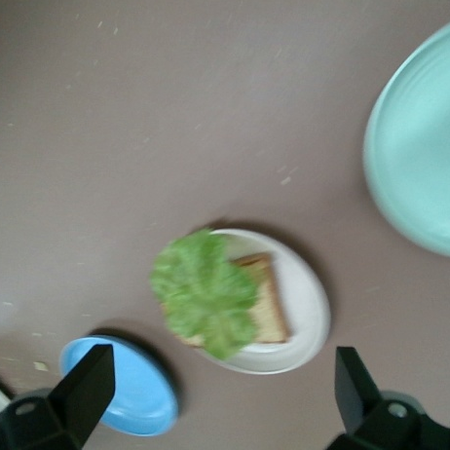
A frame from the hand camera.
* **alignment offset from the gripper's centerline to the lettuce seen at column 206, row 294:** 0.04 m to the left; 0.06 m down
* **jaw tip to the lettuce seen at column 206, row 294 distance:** 0.27 m
